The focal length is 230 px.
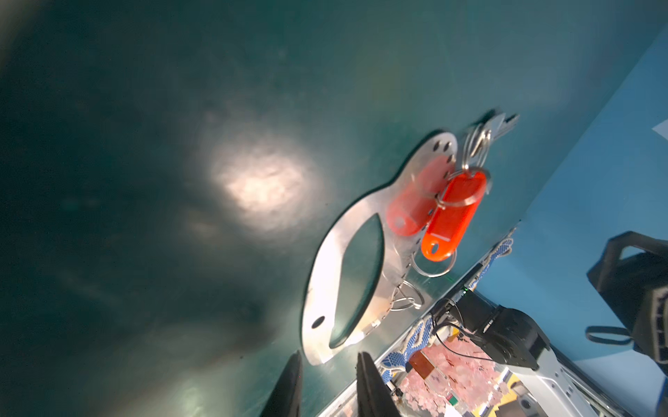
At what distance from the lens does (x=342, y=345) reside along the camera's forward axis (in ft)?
0.525

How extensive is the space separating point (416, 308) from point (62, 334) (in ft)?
1.044

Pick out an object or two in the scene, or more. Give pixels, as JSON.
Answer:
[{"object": "keyring", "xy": [372, 203]}]

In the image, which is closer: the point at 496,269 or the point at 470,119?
the point at 470,119

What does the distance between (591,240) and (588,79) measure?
1.541 feet

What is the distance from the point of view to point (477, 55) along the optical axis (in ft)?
0.252

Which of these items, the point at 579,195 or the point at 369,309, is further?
the point at 579,195

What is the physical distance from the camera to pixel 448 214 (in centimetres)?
11.8

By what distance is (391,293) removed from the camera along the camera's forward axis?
16.9 centimetres

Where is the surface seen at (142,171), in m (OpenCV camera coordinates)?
(-0.029, -0.008, 0.036)

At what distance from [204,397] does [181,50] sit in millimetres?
100

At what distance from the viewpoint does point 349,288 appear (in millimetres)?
116

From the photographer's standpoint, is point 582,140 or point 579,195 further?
point 579,195

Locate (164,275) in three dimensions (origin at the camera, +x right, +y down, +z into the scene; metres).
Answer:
(-0.034, 0.009, 0.049)

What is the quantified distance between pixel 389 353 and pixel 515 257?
19.10 inches

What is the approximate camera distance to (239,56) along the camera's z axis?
36 millimetres

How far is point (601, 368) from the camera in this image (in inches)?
22.89

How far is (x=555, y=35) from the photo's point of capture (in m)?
0.108
